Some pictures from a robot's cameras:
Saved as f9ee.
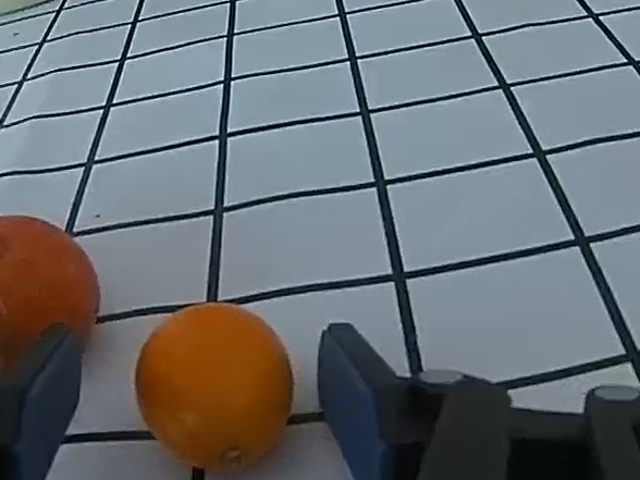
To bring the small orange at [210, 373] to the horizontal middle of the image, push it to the right.
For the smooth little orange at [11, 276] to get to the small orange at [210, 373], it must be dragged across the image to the right.
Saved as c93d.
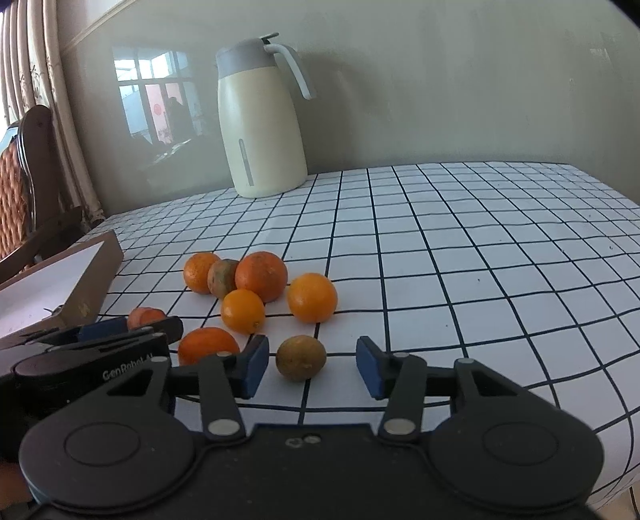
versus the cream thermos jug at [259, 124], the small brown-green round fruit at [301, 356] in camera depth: closer
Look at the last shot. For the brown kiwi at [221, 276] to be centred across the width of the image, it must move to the right.
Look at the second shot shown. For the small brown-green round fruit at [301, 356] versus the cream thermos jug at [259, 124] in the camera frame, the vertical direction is down.
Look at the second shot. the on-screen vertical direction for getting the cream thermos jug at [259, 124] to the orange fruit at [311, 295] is down
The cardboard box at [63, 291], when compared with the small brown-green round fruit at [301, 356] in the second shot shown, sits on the left.
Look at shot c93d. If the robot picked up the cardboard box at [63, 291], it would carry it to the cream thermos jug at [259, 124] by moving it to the right in the frame.
